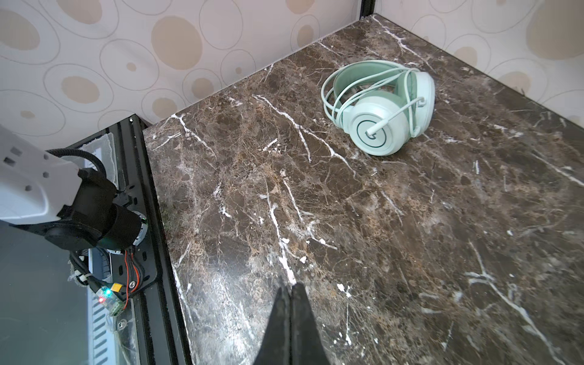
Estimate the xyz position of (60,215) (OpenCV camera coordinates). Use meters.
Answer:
(-0.260, 0.038, 0.230)

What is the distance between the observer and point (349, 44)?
543mm

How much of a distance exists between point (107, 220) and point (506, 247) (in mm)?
568

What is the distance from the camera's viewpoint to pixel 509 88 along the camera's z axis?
1.343ft

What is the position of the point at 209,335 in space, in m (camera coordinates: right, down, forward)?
(-0.114, 0.201, 0.283)

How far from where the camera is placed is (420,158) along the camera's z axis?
1.193 feet

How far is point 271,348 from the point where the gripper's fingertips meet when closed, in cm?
3.5

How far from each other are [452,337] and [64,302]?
0.561 meters

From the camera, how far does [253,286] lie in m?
0.303

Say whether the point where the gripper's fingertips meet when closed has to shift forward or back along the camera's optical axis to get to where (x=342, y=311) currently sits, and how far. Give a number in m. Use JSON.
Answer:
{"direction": "forward", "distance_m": 0.180}

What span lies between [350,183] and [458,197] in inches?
6.52

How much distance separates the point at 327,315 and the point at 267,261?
10.8cm

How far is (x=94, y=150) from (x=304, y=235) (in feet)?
1.707

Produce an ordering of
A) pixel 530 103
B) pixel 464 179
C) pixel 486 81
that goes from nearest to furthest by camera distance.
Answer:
pixel 464 179
pixel 530 103
pixel 486 81

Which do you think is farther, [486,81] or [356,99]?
[486,81]

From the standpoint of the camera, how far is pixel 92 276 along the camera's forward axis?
318mm

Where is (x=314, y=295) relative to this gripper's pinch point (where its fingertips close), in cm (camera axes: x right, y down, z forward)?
(3.2, 10.2, 19.3)

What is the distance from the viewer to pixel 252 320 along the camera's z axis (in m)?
0.284

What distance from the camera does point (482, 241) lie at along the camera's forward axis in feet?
0.954

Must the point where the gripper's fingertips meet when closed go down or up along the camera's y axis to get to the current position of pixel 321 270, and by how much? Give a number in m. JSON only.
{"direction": "down", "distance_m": 0.075}

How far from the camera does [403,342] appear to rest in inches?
9.91

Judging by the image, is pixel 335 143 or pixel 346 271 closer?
pixel 346 271

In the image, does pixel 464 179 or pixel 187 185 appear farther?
pixel 187 185

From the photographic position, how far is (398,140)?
31.3 cm

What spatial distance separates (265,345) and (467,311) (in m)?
0.320

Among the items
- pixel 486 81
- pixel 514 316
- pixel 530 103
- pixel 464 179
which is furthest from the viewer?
pixel 486 81

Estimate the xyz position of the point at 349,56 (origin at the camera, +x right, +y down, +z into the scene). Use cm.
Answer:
(14.7, -29.4, 52.0)
